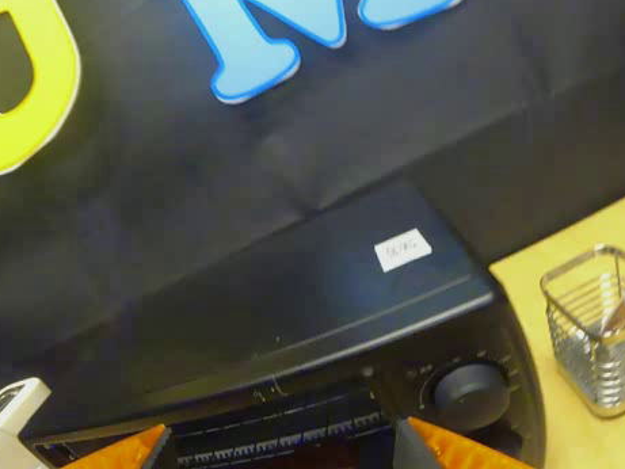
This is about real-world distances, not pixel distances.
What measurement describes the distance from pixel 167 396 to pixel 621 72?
646 mm

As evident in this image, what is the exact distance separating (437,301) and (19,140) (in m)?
0.580

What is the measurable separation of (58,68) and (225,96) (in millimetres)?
237

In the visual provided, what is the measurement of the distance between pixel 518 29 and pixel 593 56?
11.4 cm

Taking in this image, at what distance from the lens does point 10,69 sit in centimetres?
46.5

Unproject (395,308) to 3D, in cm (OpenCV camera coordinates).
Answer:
(3.7, 3.7, 18.9)

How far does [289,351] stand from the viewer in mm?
192

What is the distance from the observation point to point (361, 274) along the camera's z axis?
0.242 m

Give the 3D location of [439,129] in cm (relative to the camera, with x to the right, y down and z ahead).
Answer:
(15.0, -13.9, 48.1)

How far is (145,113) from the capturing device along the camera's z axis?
0.490 metres

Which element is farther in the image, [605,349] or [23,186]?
[23,186]

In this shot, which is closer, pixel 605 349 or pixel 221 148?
pixel 605 349

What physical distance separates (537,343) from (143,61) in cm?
56.0

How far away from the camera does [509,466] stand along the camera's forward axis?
97mm

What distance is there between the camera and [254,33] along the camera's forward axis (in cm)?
45.9

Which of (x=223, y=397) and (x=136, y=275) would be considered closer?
(x=223, y=397)

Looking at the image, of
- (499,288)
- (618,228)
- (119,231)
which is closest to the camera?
(499,288)

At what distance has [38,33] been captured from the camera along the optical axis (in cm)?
44.9

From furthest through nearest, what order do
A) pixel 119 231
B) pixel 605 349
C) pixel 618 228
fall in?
pixel 119 231 > pixel 618 228 > pixel 605 349

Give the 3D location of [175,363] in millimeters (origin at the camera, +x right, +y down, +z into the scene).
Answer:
(-80, 87, 237)

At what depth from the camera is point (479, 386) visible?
167mm

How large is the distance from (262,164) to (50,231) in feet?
1.065

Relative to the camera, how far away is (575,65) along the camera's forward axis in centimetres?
44.4
